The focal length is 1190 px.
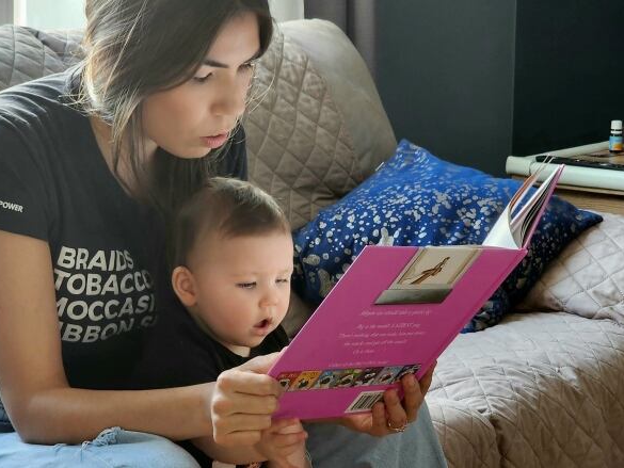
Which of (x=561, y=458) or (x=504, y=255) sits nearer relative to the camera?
(x=504, y=255)

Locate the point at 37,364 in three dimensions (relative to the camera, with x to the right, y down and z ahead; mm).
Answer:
(-281, 133, 1226)

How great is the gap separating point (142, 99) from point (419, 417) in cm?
52

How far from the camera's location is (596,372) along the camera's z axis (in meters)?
2.02

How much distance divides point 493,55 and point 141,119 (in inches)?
76.4

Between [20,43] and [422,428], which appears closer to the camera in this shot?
[422,428]

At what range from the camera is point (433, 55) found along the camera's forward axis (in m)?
3.02

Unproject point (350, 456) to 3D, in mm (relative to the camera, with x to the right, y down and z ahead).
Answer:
(45, 263, 1406)

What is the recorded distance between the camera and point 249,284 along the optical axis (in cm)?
137

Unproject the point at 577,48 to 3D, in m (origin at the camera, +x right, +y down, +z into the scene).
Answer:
(0.72, -0.51, 3.24)

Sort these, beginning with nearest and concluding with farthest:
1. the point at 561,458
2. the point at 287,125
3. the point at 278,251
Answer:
the point at 278,251, the point at 561,458, the point at 287,125

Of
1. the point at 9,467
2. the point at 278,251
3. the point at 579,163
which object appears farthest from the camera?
the point at 579,163

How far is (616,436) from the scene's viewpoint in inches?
80.7

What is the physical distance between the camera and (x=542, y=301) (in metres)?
2.25

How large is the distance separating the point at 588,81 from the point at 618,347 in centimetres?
137

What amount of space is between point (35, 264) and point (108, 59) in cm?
23

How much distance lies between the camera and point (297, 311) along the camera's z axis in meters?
2.17

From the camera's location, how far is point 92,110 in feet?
4.31

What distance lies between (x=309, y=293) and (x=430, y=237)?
0.79ft

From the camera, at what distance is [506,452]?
180 cm

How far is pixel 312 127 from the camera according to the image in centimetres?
230

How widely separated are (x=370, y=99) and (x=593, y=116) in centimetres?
110

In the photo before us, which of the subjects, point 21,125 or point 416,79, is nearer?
point 21,125
